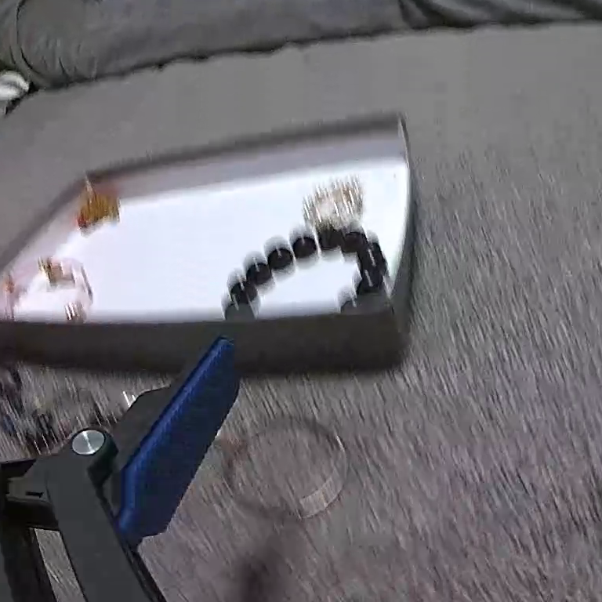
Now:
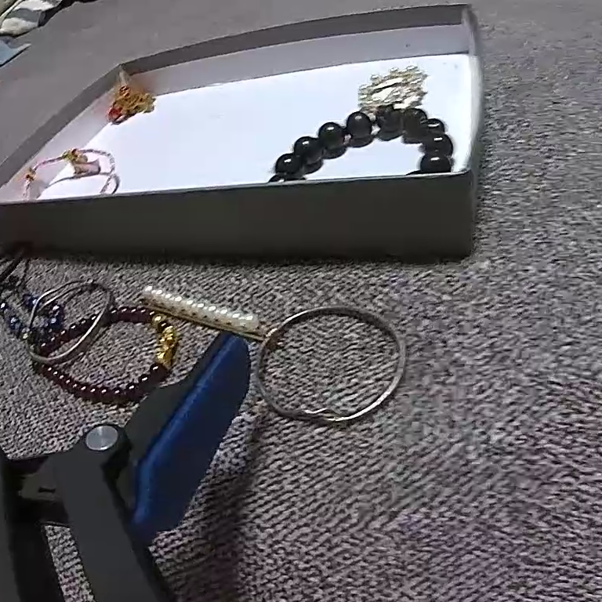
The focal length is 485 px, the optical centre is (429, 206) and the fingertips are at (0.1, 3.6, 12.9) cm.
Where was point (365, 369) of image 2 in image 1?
[315, 472]
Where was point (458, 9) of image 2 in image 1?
[394, 119]
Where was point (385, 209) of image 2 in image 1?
[322, 335]
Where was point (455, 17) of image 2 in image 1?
[391, 128]
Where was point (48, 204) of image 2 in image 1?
[31, 324]
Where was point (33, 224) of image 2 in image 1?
[16, 335]
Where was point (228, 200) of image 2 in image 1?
[189, 327]
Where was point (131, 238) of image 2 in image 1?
[104, 350]
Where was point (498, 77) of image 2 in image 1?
[432, 182]
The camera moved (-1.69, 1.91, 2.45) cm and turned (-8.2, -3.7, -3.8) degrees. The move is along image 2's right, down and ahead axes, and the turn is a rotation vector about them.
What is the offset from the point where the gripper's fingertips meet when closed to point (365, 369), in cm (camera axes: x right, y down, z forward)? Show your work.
In image 1: (315, 472)
Lens distortion: too large to triangulate
Depth by eye ~ 13.6 cm
Right of the camera ~ -1.9 cm
Down from the camera ~ 4.8 cm
Offset = (right, down, depth) - fingertips = (-1.9, 4.8, 13.6) - (0.1, 3.6, 12.9) = (-2.0, 1.2, 0.7) cm
Between the fingers? maybe
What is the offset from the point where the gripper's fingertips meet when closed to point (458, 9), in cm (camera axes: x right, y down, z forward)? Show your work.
In image 1: (394, 119)
Lens distortion: too large to triangulate
Depth by eye ~ 29.5 cm
Right of the camera ~ 1.9 cm
Down from the camera ~ -12.8 cm
Offset = (right, down, depth) - fingertips = (1.9, -12.8, 29.5) - (0.1, 3.6, 12.9) = (1.8, -16.4, 16.6) cm
Between the fingers? no
